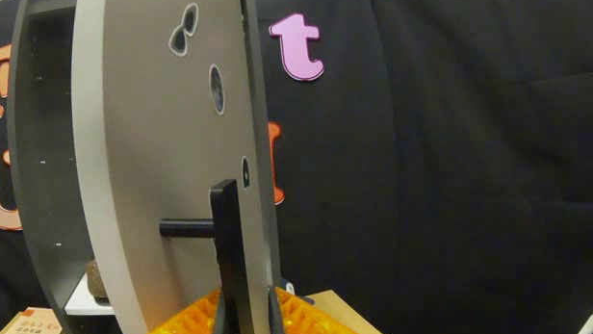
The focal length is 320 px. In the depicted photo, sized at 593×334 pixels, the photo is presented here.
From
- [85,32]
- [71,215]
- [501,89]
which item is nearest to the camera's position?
[85,32]

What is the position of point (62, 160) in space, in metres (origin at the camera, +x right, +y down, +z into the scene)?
(-0.459, -0.013, 0.500)

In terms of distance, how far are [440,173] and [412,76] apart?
0.375 metres

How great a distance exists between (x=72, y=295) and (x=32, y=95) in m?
0.403

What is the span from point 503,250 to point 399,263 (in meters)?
0.406

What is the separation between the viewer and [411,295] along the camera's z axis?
3.380 ft

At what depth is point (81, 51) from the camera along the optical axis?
0.091 m

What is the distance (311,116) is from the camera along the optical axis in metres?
0.896

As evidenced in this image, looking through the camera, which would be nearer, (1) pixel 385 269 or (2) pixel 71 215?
(2) pixel 71 215

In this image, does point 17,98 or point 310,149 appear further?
point 310,149

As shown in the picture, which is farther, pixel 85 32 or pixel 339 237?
pixel 339 237

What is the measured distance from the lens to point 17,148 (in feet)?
1.061

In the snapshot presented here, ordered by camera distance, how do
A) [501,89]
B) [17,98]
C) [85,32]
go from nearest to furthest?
[85,32] → [17,98] → [501,89]

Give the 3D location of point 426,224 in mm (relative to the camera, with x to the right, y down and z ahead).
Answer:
(447, 222, 994)

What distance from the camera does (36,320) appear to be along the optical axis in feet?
1.648

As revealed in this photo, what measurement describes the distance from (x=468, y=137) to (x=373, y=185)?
13.73 inches

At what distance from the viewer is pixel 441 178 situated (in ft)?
3.095

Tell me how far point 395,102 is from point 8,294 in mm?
1511

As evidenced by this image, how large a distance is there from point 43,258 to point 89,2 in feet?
1.560

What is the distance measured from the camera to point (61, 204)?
469mm

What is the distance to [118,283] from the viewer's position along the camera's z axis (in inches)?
4.02

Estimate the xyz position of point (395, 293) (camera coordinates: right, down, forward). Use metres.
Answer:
(0.384, 0.533, 1.057)

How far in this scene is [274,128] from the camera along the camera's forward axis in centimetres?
85.7
